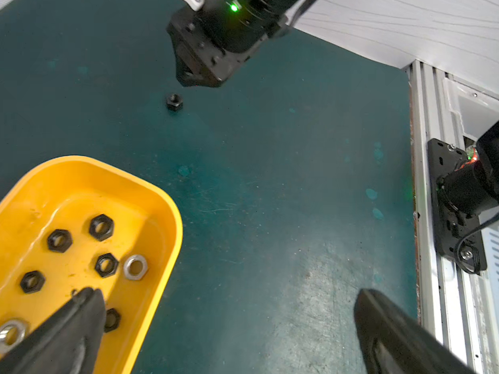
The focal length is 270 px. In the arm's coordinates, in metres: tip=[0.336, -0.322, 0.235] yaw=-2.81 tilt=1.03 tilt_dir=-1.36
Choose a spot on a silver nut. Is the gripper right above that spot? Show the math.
Silver nut: at (134, 267)
Spot straight below the gripper: (189, 319)
Gap right in the image ≈ -0.063 m
Gap up in the image ≈ 0.046 m
Image right, in the arm's axes = (cos(yaw), sin(yaw)) = (cos(-2.81), sin(-2.81)) = (-0.946, -0.326)
Image up, in the arm's axes = (-sin(yaw), cos(yaw)) = (0.326, -0.946)
Move = gap right * image right + gap up * image up = -0.063 * (-0.946, -0.326) + 0.046 * (0.326, -0.946) = (0.075, -0.023) m
New position = tip + move = (0.336, -0.322) + (0.075, -0.023) = (0.411, -0.345) m
Distance to move = sqrt(0.075^2 + (-0.023)^2) = 0.078 m
Lined up (within 0.02 m)? 0.078 >= 0.02, so no
